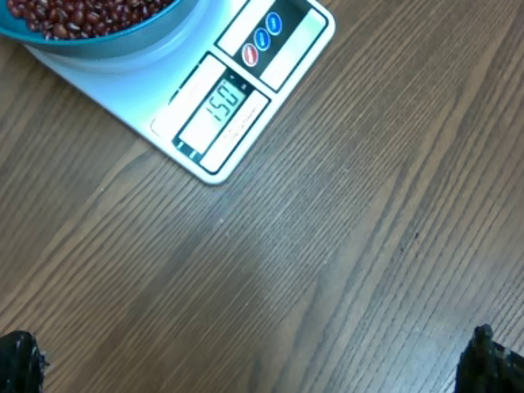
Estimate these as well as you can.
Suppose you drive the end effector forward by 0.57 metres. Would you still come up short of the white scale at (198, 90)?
nope
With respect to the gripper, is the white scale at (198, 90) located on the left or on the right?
left
